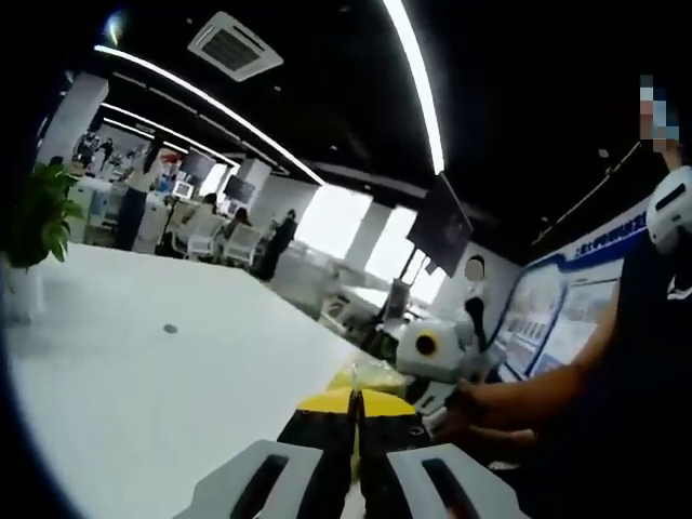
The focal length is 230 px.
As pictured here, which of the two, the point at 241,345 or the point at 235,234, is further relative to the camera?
the point at 235,234

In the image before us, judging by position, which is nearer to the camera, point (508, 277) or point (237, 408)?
point (237, 408)

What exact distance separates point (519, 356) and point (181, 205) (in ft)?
15.708

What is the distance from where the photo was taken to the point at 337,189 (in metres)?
5.548

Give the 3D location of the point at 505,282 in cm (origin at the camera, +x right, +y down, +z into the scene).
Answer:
(290.7, 1.4, 385.6)

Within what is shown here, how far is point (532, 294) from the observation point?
8.798ft

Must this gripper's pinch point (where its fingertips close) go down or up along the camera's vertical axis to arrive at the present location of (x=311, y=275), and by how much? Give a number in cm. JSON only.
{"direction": "up", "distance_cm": 10.3}

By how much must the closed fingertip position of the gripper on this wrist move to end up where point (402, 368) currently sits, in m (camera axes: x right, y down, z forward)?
(0.053, 0.047, 0.120)

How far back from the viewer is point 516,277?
3.789 meters

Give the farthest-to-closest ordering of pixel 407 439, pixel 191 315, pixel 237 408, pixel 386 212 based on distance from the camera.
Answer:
pixel 386 212 > pixel 191 315 > pixel 237 408 > pixel 407 439

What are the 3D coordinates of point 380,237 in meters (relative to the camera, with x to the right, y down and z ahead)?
(0.498, -1.013, 5.126)

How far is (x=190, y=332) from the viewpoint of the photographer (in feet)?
1.579

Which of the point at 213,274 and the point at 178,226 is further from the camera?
the point at 178,226

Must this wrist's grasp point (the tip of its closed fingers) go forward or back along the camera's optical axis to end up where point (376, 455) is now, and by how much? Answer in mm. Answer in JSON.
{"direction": "back", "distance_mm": 69}

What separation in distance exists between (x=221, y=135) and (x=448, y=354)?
6689mm

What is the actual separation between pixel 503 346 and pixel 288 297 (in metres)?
3.124

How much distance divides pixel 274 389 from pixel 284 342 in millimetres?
264

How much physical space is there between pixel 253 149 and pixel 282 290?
501.2cm

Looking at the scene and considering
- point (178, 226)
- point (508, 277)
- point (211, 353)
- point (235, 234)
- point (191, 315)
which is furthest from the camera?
point (508, 277)

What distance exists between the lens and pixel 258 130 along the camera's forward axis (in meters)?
3.182

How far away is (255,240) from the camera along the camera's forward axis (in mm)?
2955

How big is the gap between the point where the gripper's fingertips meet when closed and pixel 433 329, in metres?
0.131

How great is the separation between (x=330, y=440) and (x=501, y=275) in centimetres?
479.1

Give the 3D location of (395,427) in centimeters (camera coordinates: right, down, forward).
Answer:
(1.3, 5.2, 6.9)

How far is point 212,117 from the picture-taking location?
123.53 inches

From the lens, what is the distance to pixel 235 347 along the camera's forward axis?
0.544 metres

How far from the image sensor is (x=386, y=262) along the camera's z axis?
5021 millimetres
